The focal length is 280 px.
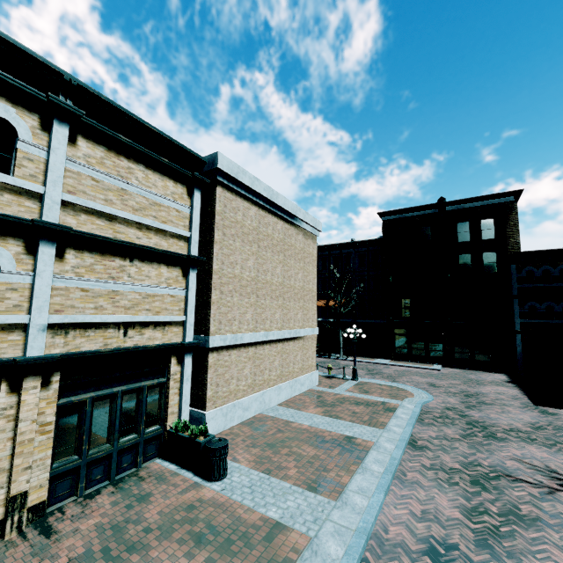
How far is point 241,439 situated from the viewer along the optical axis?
32.2 ft

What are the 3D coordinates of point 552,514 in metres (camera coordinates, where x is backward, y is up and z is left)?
(-6.56, -5.42, -6.31)

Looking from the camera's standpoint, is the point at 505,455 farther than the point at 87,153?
Yes

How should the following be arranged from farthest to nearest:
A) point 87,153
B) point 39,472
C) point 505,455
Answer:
point 505,455
point 87,153
point 39,472

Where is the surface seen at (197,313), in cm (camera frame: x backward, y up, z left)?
(-1073, -122, 320)

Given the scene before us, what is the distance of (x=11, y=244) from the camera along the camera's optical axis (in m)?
5.75

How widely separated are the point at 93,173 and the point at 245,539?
29.2 ft

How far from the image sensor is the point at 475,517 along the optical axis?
6398mm

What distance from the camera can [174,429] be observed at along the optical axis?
8125 millimetres

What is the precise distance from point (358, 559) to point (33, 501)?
663cm

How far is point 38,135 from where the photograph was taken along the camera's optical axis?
6.20m

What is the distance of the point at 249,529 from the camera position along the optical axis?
577cm

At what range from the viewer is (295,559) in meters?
5.09

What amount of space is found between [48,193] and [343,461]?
10.4 m

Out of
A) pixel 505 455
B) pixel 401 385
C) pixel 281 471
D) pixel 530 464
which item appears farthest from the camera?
pixel 401 385

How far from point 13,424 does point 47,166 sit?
5462 millimetres

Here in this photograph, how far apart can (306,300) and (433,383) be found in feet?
35.3

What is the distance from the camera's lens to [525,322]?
22375 mm

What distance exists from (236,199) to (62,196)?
6.42 m

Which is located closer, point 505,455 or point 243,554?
point 243,554

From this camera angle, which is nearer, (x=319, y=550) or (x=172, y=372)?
(x=319, y=550)

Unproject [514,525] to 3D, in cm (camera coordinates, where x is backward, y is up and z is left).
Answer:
(-618, -536, -510)

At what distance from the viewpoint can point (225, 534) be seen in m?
5.62
